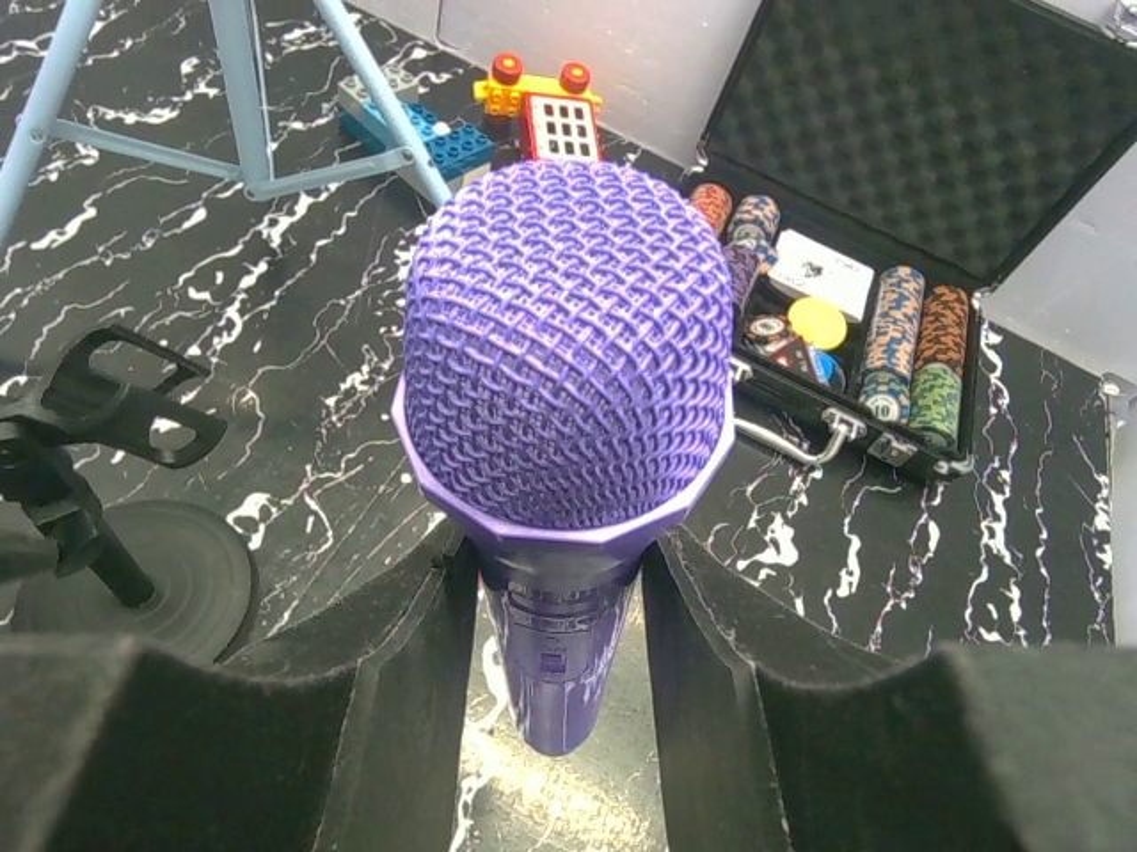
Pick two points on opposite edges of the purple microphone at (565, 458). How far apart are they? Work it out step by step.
True size: about 4.1 cm
Edges: (409, 458), (722, 458)
Apparent size = 722 - 409 = 313 px
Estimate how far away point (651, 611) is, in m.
0.125
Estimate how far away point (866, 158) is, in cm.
60.4
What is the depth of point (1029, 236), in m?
0.594
